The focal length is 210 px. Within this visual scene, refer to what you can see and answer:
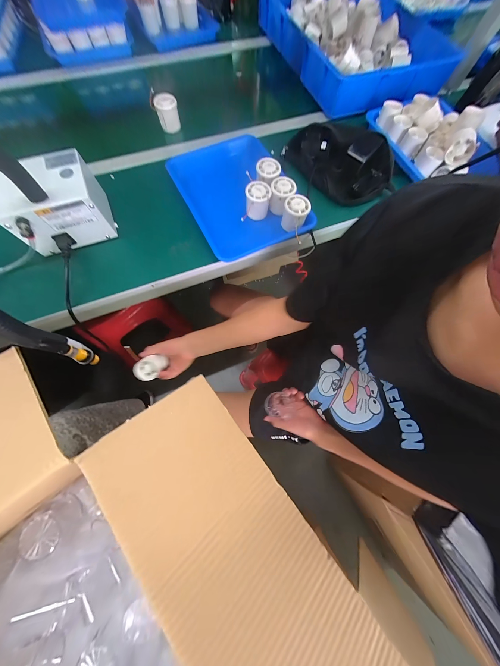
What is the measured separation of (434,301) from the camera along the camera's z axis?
0.708 feet

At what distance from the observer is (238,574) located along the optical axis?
24.6 centimetres

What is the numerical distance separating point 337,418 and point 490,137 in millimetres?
844

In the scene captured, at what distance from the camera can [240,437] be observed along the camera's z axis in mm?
318

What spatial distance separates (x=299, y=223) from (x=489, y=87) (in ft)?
2.382

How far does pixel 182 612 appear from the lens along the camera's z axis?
0.711 feet

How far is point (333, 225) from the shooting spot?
1.697 feet

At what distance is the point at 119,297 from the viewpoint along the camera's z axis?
1.479 feet

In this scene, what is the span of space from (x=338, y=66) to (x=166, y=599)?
3.622 ft

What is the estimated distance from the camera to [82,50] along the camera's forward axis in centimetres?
70.2

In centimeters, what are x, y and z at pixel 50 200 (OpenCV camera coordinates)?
(-35.8, -23.9, 38.1)

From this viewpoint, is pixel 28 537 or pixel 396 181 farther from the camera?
pixel 396 181

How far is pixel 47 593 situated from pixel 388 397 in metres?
0.583

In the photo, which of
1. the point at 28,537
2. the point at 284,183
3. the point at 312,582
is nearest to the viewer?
the point at 312,582

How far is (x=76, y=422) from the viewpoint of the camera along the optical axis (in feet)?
1.956

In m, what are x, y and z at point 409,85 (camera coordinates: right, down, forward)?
(0.454, -0.701, 0.601)

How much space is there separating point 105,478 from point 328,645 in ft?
1.046

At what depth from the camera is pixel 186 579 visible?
22.9 centimetres

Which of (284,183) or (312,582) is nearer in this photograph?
(312,582)

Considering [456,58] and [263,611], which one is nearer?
[263,611]

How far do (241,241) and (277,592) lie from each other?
0.926 meters

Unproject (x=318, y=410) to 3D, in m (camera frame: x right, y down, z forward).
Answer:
(0.142, 0.159, 0.436)

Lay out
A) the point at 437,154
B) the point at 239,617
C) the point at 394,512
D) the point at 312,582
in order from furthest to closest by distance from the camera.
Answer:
the point at 394,512, the point at 437,154, the point at 312,582, the point at 239,617
